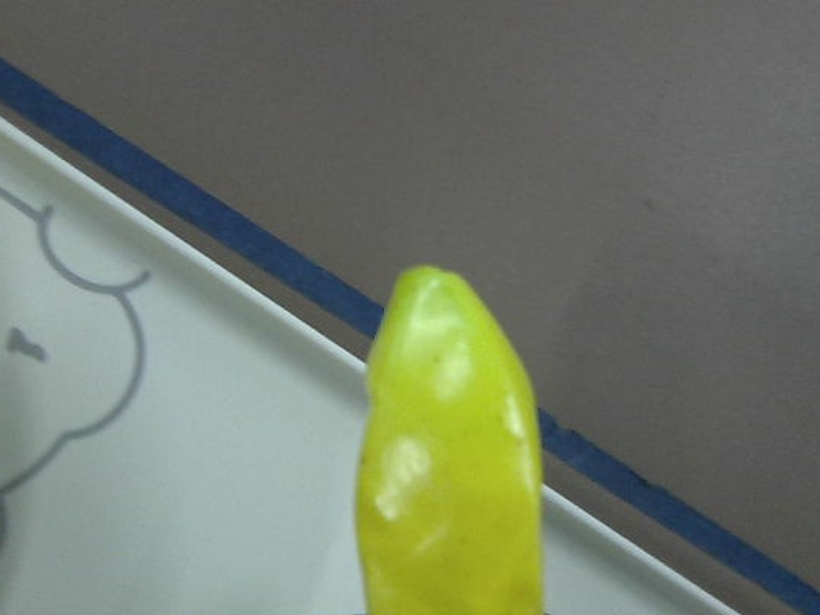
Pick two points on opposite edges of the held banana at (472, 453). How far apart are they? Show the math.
True span ~ 3.5 cm
Opposite edges: (360, 457), (540, 451)
Apparent span = sqrt((540 - 360)**2 + (457 - 451)**2) = 180 px
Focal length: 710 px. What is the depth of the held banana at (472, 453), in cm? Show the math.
Depth = focal length * true span / apparent span = 710 * 3.5 / 180 = 13.8 cm
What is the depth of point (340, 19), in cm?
21.1
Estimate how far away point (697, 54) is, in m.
0.240
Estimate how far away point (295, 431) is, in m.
0.198
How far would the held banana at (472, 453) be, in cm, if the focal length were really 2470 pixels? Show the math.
Depth = focal length * true span / apparent span = 2470 * 3.5 / 180 = 48.0 cm
